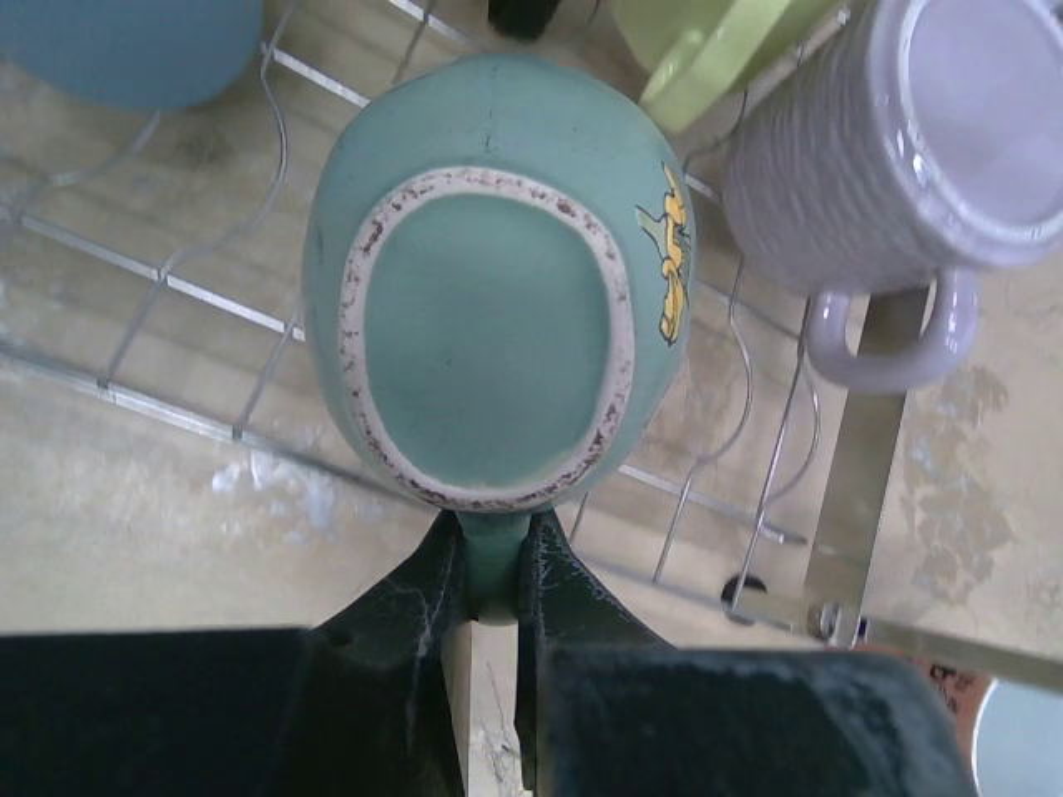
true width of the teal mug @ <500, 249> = 6.9cm.
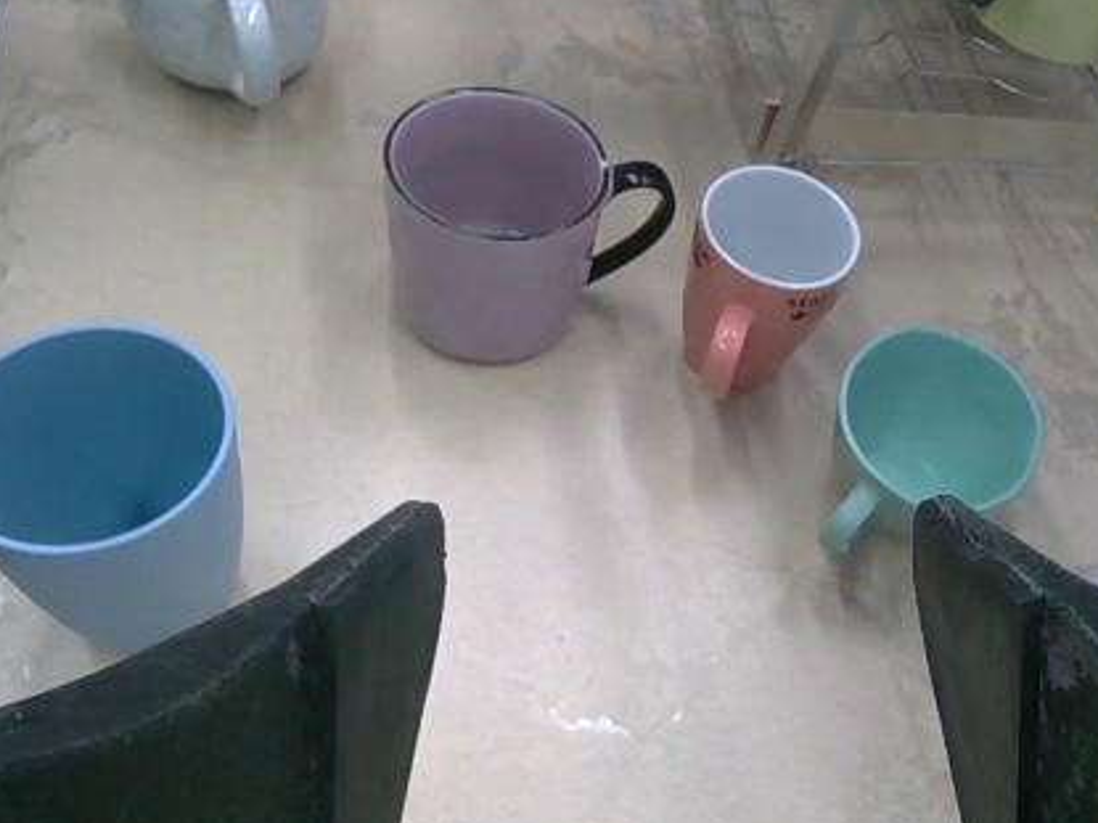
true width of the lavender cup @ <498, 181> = 11.1cm.
